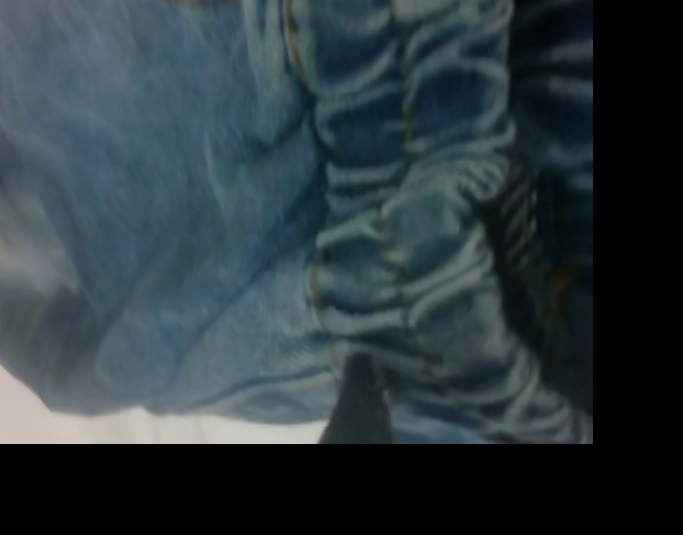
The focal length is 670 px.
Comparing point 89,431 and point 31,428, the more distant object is point 31,428.
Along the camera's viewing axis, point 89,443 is 0.449 m out.
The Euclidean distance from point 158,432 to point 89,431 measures 0.103 m.
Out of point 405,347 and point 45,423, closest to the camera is point 405,347.
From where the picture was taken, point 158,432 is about 0.358 m away.
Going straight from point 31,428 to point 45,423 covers 0.041 m.
